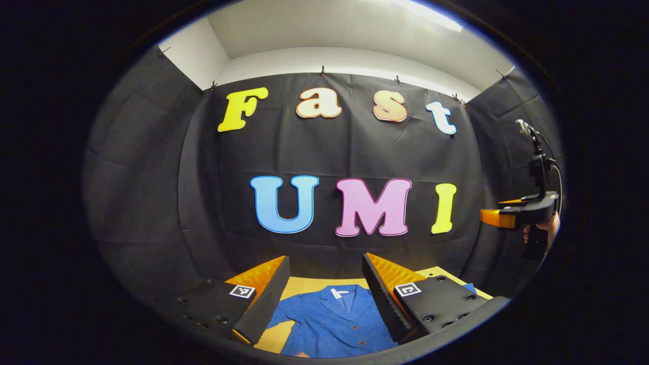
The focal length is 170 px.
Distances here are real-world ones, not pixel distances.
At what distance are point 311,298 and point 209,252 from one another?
2.110 ft

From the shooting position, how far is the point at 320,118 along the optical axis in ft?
2.523

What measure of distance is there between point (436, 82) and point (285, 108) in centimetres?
121.4

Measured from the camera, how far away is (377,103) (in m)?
0.749

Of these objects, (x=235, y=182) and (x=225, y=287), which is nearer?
(x=225, y=287)

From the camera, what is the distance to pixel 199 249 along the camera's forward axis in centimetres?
65.2

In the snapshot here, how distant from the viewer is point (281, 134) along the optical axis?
0.756m

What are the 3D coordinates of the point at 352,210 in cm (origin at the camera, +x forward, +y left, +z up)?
(73.3, -12.9, -12.8)

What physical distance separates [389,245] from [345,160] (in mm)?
525

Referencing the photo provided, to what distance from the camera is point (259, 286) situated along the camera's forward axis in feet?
0.265

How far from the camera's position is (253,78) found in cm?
78.3

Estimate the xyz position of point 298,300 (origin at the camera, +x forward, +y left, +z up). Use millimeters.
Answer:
(527, 109, -561)

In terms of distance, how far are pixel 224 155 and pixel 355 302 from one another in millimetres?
1033

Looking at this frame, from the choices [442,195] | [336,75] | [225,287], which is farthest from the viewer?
[336,75]

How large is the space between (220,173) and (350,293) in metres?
0.950

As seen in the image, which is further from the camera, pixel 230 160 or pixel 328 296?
pixel 230 160

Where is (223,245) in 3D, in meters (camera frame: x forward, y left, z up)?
(0.762, 0.593, -0.397)

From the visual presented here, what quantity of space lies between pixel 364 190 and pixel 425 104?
0.738 meters

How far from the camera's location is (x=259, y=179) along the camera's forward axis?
74.4 centimetres

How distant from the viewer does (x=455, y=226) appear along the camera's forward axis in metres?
0.688

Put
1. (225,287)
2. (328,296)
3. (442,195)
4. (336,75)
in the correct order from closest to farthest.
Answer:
(225,287)
(328,296)
(442,195)
(336,75)

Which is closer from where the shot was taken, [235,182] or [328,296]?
[328,296]

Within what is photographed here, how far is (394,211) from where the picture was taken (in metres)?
0.709
